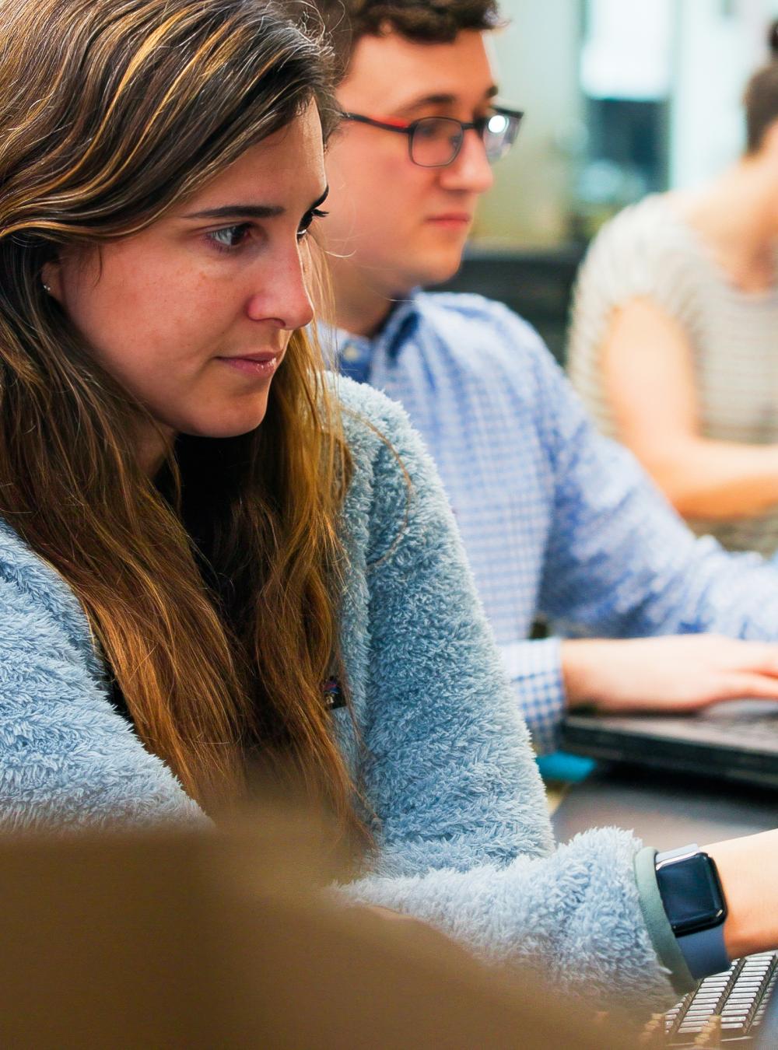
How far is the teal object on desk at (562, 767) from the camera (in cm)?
226.7
